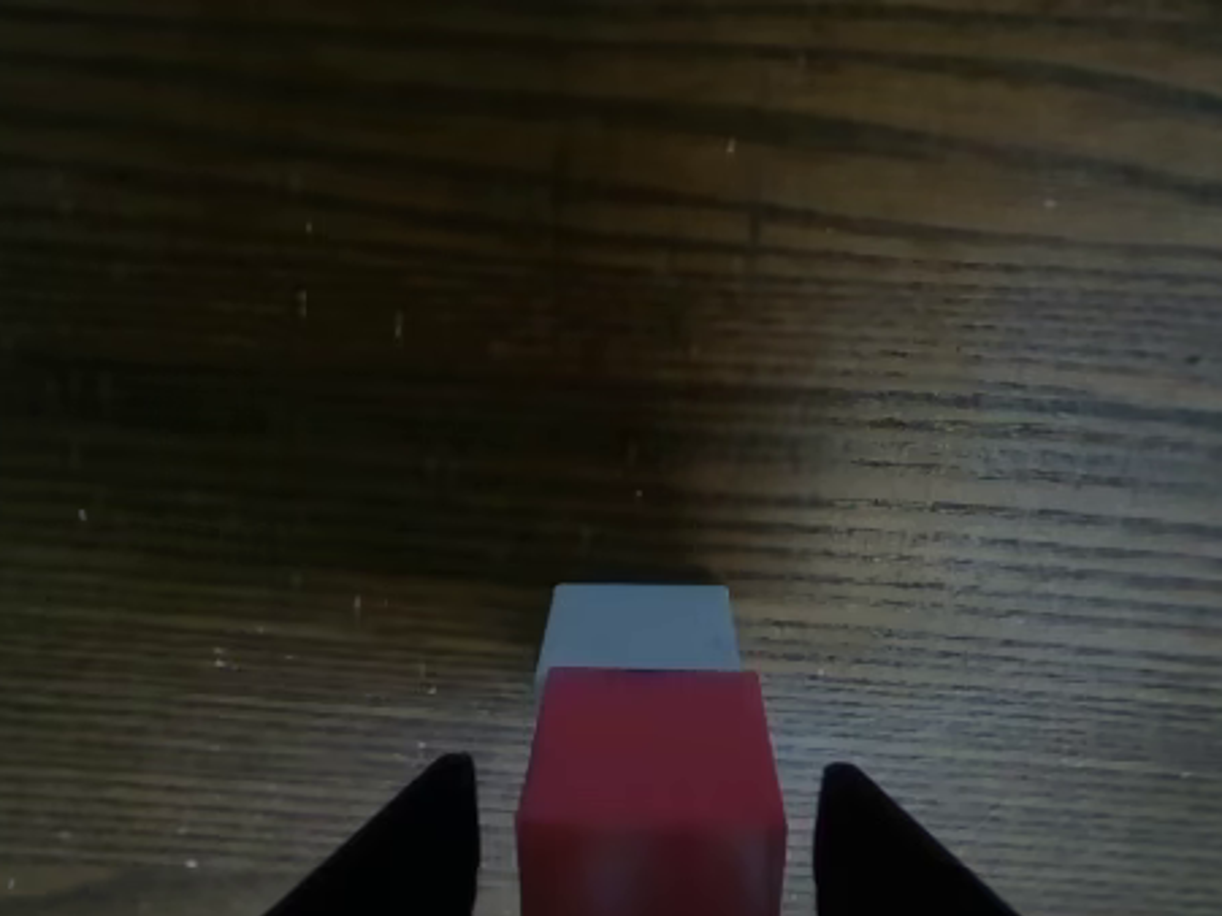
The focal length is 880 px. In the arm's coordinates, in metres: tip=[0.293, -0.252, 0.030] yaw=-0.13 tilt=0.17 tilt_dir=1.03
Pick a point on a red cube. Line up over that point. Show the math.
Red cube: pixel (648, 819)
Going straight down, the gripper lands at: (636, 815)
Gap right in the image ≈ 0.002 m
Gap up in the image ≈ 0.009 m
Image right, in the arm's axes = (cos(yaw), sin(yaw)) = (cos(-0.13), sin(-0.13)) = (0.992, -0.130)
Image up, in the arm's axes = (-sin(yaw), cos(yaw)) = (0.130, 0.992)
Move = gap right × image right + gap up × image up = 0.002 × (0.992, -0.130) + 0.009 × (0.130, 0.992) = (0.003, 0.009) m
Goal = tip + move = (0.293, -0.252) + (0.003, 0.009) = (0.296, -0.243) m
Distance to move = √(0.003² + 0.009²) = 0.009 m
Already lined up (within 0.02 m)? 0.009 < 0.02, so yes
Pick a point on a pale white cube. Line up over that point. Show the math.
Pale white cube: pixel (640, 630)
Going straight down, the gripper lands at: (636, 815)
Gap right in the image ≈ 0.001 m
Gap up in the image ≈ 0.010 m
Image right, in the arm's axes = (cos(yaw), sin(yaw)) = (cos(-0.13), sin(-0.13)) = (0.992, -0.130)
Image up, in the arm's axes = (-sin(yaw), cos(yaw)) = (0.130, 0.992)
Move = gap right × image right + gap up × image up = 0.001 × (0.992, -0.130) + 0.010 × (0.130, 0.992) = (0.002, 0.010) m
Goal = tip + move = (0.293, -0.252) + (0.002, 0.010) = (0.295, -0.242) m
Distance to move = √(0.002² + 0.010²) = 0.010 m
Already lined up (within 0.02 m)? 0.010 < 0.02, so yes
